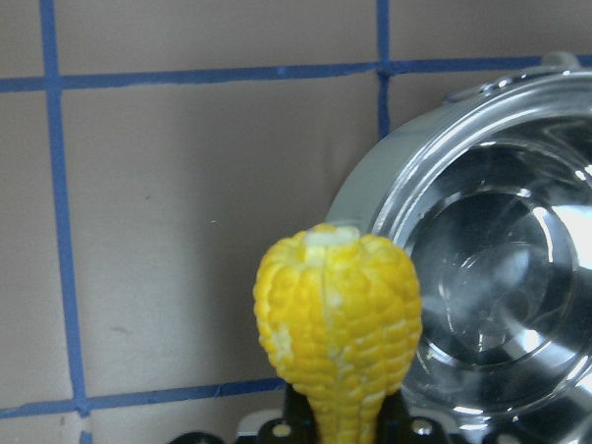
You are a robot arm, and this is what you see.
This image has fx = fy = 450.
Estimate the camera's range to the point at (194,142).
1: 5.6 inches
2: 13.4 inches
3: 8.7 inches
4: 3.6 inches
=> 2
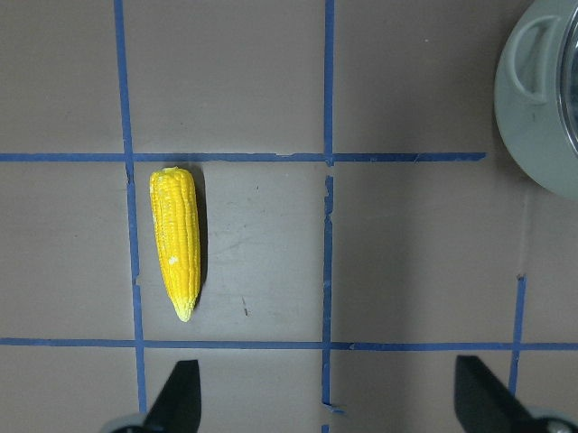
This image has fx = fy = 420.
Estimate the camera's range to the point at (455,301).
1: 20.4 inches
2: 58.4 inches
3: 12.0 inches
4: 34.5 inches
=> 1
